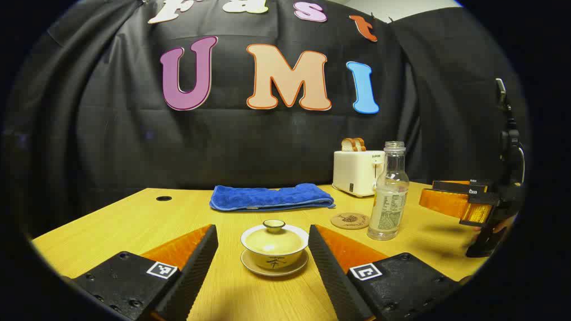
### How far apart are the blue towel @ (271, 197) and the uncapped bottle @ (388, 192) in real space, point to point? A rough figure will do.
303 millimeters.

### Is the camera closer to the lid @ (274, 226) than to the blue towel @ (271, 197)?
Yes.

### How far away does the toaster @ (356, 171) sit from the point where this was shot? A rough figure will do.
538 millimeters.

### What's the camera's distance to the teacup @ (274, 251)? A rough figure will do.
175 millimeters.

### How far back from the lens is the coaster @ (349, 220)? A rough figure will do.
361 millimeters.

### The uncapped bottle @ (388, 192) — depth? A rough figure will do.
251 millimeters.

